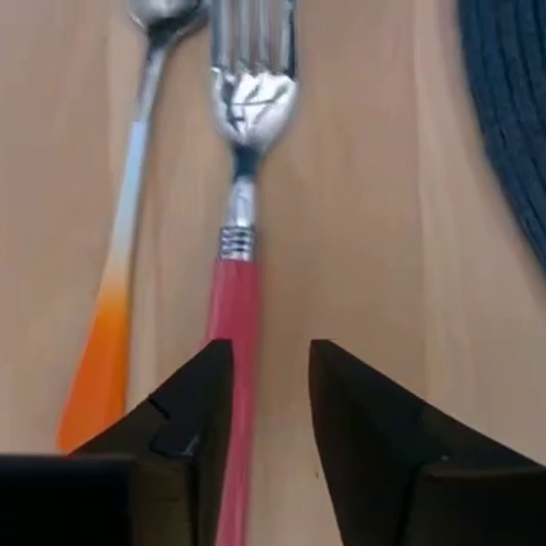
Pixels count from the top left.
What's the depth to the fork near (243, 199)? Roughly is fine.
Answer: The camera is 0.15 metres from the fork near (243, 199).
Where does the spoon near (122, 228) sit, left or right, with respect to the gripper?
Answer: For the spoon near (122, 228), it's left.
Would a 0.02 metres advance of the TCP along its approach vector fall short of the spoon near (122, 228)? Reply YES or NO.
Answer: YES
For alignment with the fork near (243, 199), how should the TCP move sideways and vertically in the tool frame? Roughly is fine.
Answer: Move the gripper 0.01 metres to the left and 0.03 metres up.
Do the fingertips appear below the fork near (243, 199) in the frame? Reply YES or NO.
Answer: YES.
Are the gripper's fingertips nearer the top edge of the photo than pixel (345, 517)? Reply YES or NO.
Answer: YES.
